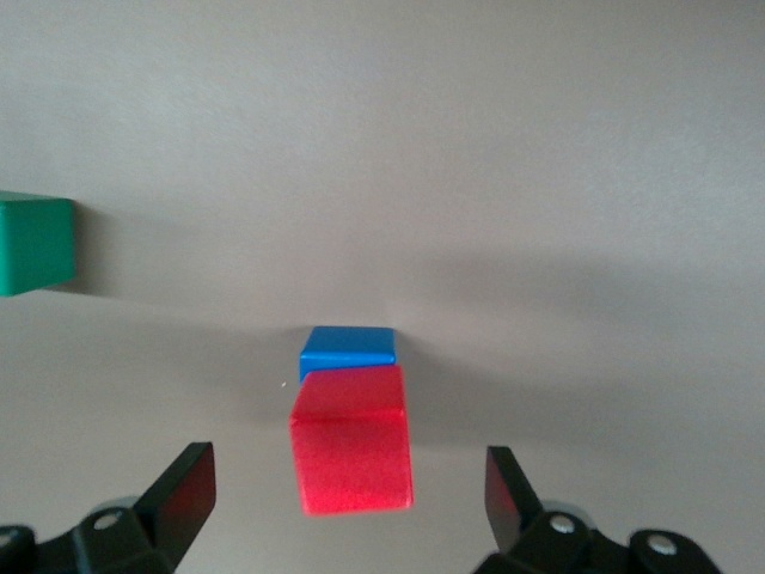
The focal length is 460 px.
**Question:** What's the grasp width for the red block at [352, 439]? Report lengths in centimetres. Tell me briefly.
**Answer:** I'd say 4.7 centimetres.

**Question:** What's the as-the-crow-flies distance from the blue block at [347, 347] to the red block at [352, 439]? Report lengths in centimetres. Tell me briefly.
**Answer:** They're about 6.3 centimetres apart.

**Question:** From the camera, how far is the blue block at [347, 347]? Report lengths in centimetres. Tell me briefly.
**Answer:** Looks like 24.2 centimetres.

